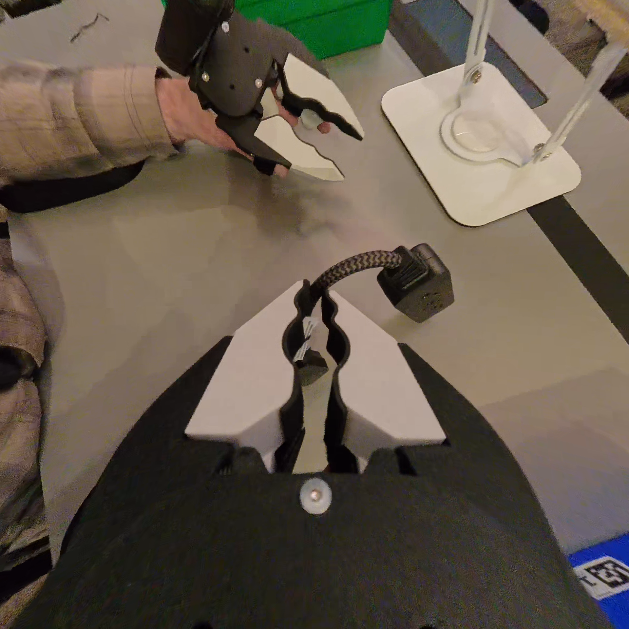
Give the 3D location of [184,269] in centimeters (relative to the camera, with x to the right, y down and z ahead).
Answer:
(-14.9, -5.2, 30.3)

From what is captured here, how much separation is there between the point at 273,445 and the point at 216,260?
0.890 feet

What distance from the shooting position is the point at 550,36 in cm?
135.2

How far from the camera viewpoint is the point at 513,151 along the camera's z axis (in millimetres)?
314

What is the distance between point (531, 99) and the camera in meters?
0.34

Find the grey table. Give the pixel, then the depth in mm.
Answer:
(170, 272), 302 mm

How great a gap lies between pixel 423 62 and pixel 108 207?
18.34 inches

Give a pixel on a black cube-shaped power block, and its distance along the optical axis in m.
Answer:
(418, 286), 0.144 m

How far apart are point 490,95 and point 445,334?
12.80 inches

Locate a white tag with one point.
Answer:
(306, 339)

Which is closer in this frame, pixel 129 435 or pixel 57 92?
pixel 129 435

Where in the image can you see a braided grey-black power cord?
[357, 265]

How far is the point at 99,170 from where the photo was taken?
0.31m

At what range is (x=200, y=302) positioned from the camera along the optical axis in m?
0.29

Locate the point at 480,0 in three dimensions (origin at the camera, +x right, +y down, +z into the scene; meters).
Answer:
(0.162, -0.306, 0.258)

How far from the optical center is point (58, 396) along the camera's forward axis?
27.0cm

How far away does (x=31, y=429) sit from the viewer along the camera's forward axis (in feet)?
0.80

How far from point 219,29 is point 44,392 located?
0.37 metres

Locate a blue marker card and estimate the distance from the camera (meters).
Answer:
[602,575], 0.187 meters

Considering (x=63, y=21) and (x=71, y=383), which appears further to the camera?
(x=63, y=21)

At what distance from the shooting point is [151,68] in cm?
26.0

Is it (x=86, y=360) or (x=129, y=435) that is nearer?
(x=129, y=435)

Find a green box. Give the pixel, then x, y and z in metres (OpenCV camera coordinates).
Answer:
[323,24], at (0.011, -0.370, 0.336)
